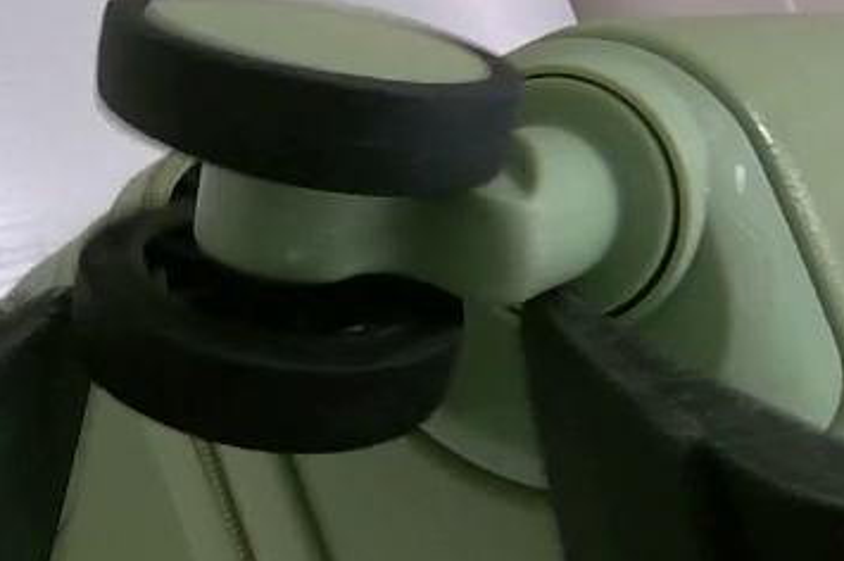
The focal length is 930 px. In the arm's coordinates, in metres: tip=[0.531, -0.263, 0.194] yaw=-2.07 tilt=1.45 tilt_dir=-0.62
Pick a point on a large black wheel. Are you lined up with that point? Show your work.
Large black wheel: pixel (236, 360)
Where the gripper would land if it went straight down: (305, 302)
Error right in the picture ≈ -0.031 m
Error up in the picture ≈ -0.024 m
Picture right, in the arm's axes = (cos(yaw), sin(yaw)) = (cos(-2.07), sin(-2.07)) = (-0.479, -0.878)
Picture up, in the arm's axes = (-sin(yaw), cos(yaw)) = (0.878, -0.479)
Move = error right × picture right + error up × picture up = -0.031 × (-0.479, -0.878) + (-0.024) × (0.878, -0.479) = (-0.006, 0.039) m
New position = tip + move = (0.531, -0.263) + (-0.006, 0.039) = (0.525, -0.224) m
Length of the move = √((-0.006)² + 0.039²) = 0.039 m
Lined up (within 0.02 m)? 0.039 ≥ 0.02, so no
